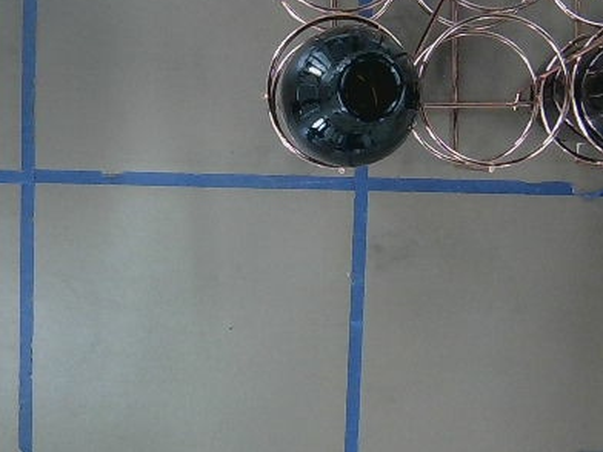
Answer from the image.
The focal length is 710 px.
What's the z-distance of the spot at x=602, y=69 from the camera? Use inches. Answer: Around 15 in.
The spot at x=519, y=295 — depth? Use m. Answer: It's 0.52 m away.
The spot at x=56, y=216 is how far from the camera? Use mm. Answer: The camera is 521 mm from the spot at x=56, y=216.
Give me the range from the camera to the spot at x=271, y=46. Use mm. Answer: That's 508 mm.
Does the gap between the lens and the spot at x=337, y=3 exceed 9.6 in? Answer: Yes.
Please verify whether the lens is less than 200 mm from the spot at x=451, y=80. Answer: No.
